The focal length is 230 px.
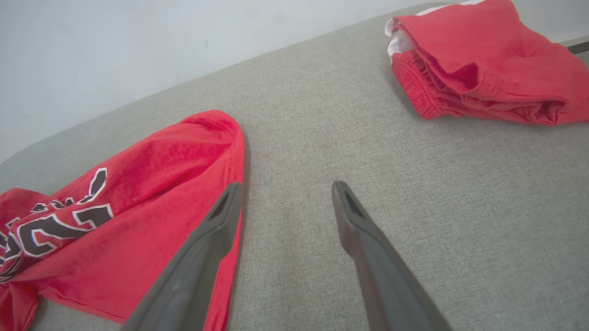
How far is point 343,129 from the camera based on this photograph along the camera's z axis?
23.0 centimetres

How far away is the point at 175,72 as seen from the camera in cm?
56.2

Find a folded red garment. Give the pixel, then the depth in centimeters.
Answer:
[479, 64], 15.1 centimeters

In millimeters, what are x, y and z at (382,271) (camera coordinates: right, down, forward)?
(26, 27, 69)

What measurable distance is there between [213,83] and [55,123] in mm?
625

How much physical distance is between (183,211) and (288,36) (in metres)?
0.499

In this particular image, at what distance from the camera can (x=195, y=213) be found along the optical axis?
8.18 inches

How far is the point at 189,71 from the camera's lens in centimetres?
56.4

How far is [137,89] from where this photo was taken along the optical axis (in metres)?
0.583

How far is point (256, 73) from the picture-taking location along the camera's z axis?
0.345 metres

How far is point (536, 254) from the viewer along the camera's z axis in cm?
14.3

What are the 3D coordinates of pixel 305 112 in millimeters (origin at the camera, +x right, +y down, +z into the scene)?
(10, -81, 258)

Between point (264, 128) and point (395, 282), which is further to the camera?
point (264, 128)

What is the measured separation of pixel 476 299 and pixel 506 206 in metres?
0.073

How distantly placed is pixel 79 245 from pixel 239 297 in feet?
0.532

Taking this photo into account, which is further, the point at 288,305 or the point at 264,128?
the point at 264,128

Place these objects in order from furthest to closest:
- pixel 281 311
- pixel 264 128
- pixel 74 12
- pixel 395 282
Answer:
pixel 74 12
pixel 264 128
pixel 281 311
pixel 395 282

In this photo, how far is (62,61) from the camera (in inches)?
19.98
